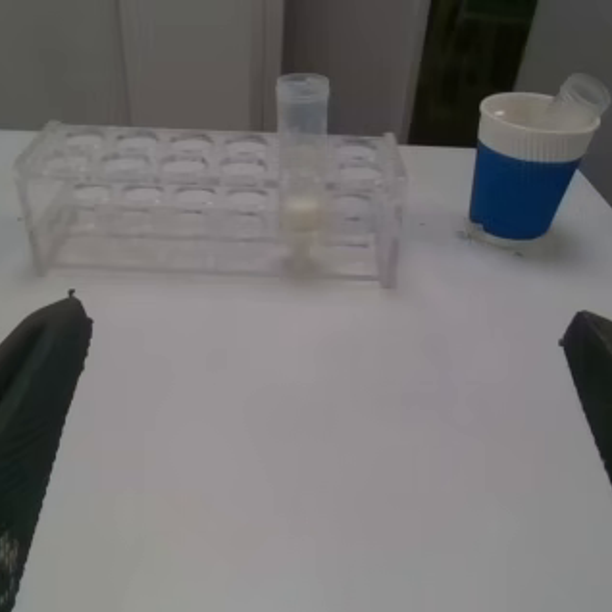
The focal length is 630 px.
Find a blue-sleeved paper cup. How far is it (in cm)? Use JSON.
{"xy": [530, 154], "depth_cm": 40.6}
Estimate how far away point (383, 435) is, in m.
0.313
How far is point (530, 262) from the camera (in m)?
0.442
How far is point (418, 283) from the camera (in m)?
0.418
